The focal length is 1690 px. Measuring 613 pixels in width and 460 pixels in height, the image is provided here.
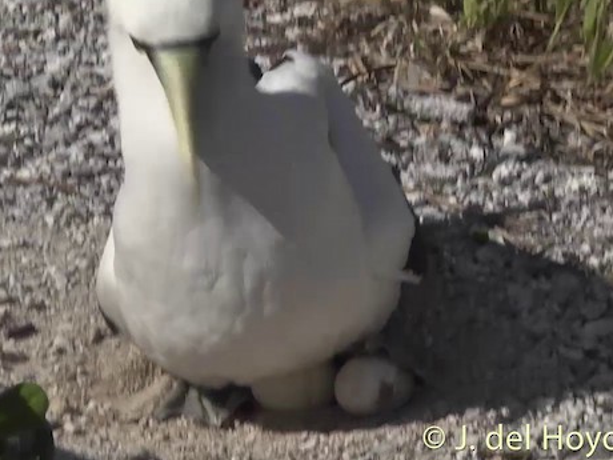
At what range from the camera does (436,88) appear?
14.9ft

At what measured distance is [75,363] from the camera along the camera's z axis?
143 inches

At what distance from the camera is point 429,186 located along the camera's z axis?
423 cm

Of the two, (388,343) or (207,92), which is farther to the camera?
(388,343)

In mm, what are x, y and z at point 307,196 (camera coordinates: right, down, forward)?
(1, -61, 3094)

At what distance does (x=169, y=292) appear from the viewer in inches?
123

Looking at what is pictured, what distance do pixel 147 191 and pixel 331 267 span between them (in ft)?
1.24

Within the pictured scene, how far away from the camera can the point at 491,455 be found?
10.7 ft

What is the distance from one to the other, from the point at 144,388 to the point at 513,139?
51.4 inches

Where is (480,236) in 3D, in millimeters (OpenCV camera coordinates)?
(411, 16, 3983)

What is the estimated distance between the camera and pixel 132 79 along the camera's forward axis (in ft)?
9.82

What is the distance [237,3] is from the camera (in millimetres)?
2898

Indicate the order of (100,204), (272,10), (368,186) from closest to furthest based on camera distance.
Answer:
(368,186) → (100,204) → (272,10)

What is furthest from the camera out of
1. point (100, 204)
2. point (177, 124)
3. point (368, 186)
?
point (100, 204)

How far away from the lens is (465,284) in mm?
3802

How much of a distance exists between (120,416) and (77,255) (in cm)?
63

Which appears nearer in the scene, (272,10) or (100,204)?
(100,204)

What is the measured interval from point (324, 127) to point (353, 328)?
40 centimetres

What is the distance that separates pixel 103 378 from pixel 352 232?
2.38 feet

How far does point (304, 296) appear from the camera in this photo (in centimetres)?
313

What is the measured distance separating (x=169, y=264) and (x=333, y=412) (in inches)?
22.2

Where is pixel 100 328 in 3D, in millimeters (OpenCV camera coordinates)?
(-454, 218, 3734)

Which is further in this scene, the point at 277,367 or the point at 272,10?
the point at 272,10
